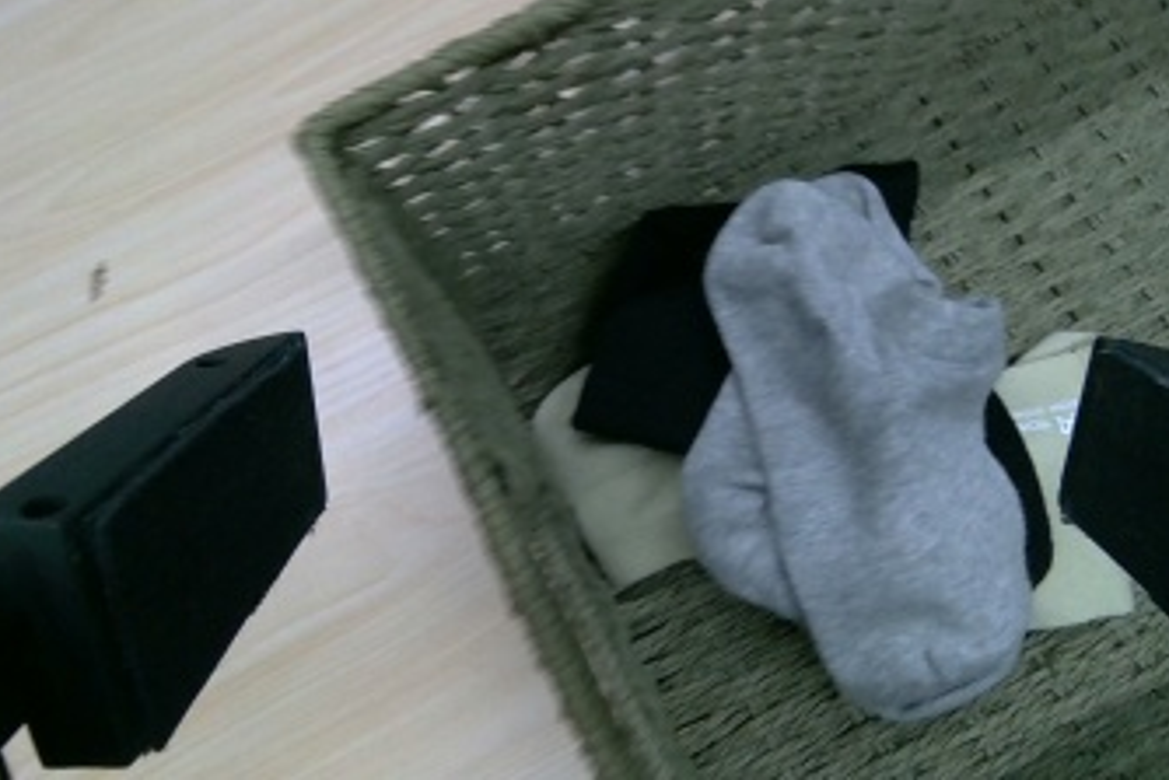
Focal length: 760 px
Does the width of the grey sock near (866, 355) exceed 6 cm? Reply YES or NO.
YES
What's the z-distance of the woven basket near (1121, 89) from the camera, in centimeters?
27.5 cm
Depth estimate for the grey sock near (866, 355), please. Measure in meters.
0.211 m
